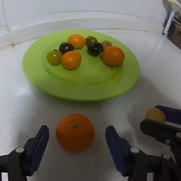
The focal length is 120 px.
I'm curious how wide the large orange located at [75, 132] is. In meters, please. 0.04
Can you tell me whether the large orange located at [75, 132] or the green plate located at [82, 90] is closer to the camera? large orange
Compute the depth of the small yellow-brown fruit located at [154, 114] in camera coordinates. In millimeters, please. 105
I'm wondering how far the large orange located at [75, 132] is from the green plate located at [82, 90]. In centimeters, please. 7
